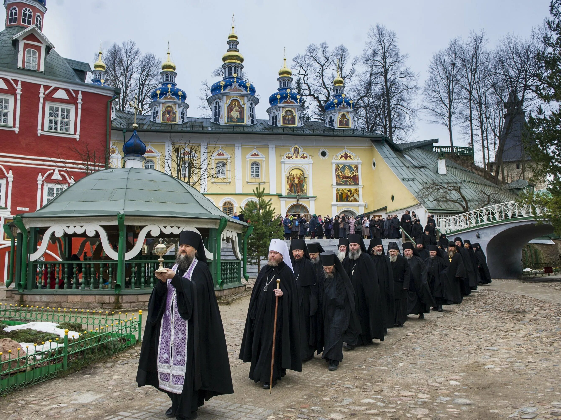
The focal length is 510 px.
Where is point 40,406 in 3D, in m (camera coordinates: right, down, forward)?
(-2.46, 2.02, 5.15)

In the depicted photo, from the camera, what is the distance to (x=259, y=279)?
6.42 meters

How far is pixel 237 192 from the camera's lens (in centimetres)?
3607

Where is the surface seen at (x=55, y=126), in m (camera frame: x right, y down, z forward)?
(-10.49, -3.90, 23.50)

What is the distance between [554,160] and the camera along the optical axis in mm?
18326

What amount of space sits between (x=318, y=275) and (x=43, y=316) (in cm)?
533

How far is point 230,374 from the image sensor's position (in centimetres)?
489

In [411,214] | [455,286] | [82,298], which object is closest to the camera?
[82,298]

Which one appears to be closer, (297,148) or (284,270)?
(284,270)

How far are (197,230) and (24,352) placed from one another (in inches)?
297

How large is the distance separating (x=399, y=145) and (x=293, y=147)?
9156 millimetres

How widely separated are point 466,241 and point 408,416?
14783 mm

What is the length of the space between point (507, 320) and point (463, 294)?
14.8 ft

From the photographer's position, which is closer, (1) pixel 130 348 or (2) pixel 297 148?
(1) pixel 130 348

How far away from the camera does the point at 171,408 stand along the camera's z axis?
190 inches

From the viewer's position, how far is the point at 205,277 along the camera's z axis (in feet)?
16.3

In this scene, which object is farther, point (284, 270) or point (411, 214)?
point (411, 214)

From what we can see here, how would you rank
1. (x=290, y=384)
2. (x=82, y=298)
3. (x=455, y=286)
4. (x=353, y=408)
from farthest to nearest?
1. (x=455, y=286)
2. (x=82, y=298)
3. (x=290, y=384)
4. (x=353, y=408)

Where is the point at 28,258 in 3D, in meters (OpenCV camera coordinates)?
(-5.96, 1.15, 11.88)

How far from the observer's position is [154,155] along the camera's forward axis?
35062 millimetres

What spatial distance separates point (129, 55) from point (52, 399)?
122ft

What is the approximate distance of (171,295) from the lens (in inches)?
191

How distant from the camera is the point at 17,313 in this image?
9.44m
